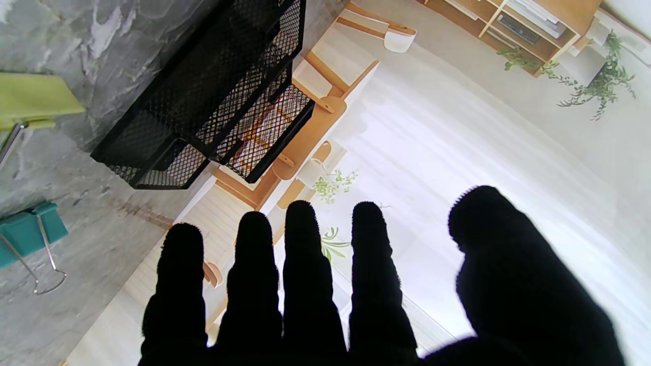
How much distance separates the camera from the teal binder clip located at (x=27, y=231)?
around 18.3 centimetres
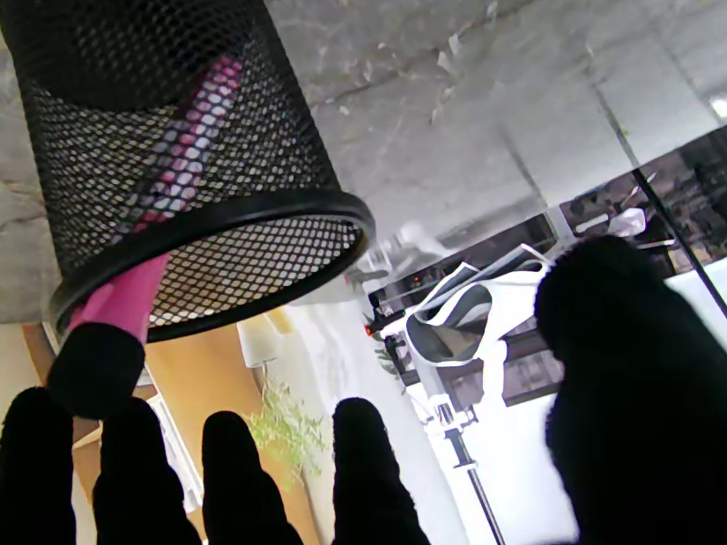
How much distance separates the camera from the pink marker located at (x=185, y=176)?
around 9.9 centimetres
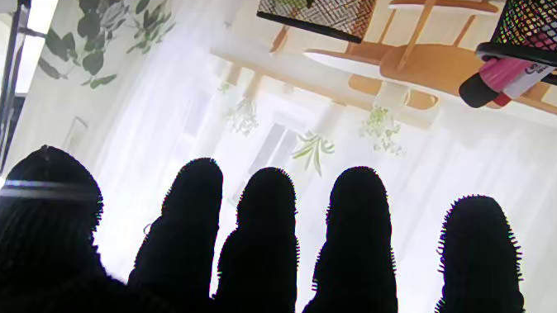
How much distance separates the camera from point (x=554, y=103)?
around 47.0 centimetres
